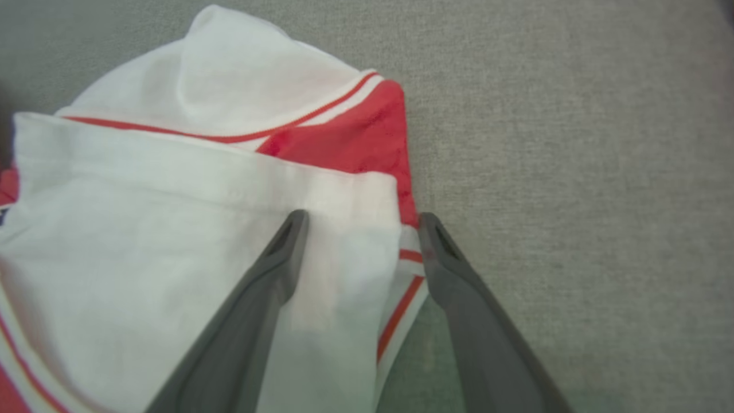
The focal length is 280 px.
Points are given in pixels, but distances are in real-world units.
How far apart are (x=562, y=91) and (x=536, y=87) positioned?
1.1cm

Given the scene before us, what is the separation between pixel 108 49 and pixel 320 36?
146 millimetres

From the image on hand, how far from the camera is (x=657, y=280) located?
9.4cm

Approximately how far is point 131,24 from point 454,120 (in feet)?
0.709

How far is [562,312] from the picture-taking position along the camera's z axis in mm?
97

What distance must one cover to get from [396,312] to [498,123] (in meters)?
0.087

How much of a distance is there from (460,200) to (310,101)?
0.240ft

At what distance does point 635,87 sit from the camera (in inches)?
4.37

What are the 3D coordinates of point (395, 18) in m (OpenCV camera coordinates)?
(0.015, -0.092, 0.137)

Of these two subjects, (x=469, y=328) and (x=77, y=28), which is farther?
(x=77, y=28)

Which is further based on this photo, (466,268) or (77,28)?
(77,28)

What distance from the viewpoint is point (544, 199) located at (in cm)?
10.6

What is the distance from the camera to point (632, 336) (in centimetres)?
9.2

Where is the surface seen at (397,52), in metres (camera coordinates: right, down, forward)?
(0.015, -0.071, 0.131)

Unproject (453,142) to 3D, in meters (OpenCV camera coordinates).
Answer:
(0.037, -0.025, 0.116)

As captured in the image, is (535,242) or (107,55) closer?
(535,242)

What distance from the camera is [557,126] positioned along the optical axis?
0.366 ft

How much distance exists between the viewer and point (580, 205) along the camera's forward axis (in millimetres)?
104

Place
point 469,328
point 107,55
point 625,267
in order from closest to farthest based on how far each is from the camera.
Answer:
1. point 469,328
2. point 625,267
3. point 107,55

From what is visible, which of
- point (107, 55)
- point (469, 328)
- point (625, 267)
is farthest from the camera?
point (107, 55)

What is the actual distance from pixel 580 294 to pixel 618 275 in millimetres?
16

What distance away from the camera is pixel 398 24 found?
136mm

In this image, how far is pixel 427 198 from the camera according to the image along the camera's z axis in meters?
0.112
